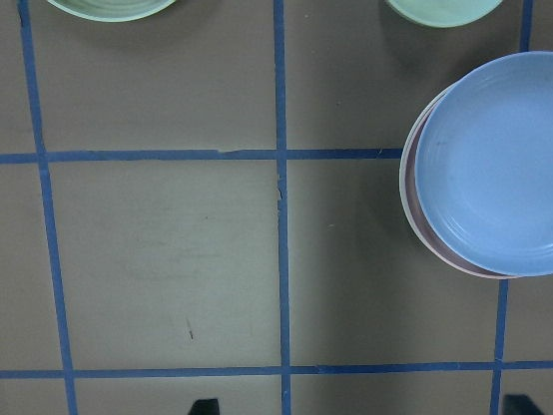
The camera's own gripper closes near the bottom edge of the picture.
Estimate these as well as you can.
**How much should the claw move across and up or down to aim at the blue plate at (526, 164)?
a. left by 18cm / up by 10cm
b. left by 18cm / down by 10cm
c. right by 18cm / down by 10cm
d. right by 18cm / up by 10cm**
d.

**gripper pushed 13cm where it points... still short of the blue plate at (526, 164)?
a. No
b. Yes**
b.

